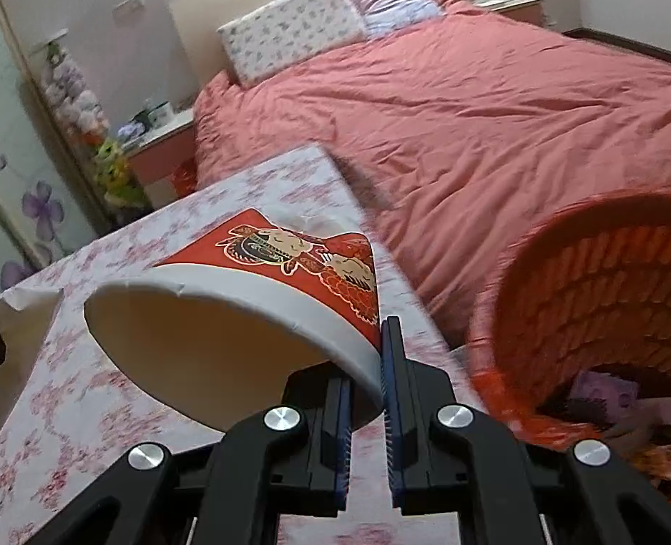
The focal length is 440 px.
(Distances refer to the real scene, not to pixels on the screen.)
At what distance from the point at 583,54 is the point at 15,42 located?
263.9cm

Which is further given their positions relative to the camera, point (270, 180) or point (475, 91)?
point (475, 91)

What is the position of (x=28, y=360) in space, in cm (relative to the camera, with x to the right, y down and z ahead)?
(-14.5, 4.6, 17.0)

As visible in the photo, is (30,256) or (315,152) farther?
(30,256)

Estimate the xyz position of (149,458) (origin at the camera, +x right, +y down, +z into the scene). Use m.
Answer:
(-0.033, 0.033, 0.068)

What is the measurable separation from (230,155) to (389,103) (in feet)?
1.71

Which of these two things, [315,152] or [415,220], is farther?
[415,220]

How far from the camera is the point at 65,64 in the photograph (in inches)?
67.79

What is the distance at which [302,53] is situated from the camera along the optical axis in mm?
1866

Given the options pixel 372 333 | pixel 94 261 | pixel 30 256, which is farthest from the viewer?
pixel 30 256

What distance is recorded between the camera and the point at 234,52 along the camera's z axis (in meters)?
1.85

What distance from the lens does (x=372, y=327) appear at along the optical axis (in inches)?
4.34

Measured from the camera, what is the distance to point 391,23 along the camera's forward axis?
6.170 ft

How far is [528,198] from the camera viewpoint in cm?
70.7

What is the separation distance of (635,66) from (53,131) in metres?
2.66

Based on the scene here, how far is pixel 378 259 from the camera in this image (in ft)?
1.12

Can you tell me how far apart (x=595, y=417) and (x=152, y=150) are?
2064 mm

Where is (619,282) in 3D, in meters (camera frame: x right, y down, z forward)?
(0.262, 0.015, 0.351)

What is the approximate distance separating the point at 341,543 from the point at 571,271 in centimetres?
28.7

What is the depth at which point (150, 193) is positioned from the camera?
2053mm

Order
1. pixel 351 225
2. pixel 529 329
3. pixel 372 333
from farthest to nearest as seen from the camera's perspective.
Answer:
pixel 351 225, pixel 529 329, pixel 372 333

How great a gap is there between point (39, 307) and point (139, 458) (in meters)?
0.15

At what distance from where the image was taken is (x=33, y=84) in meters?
1.81
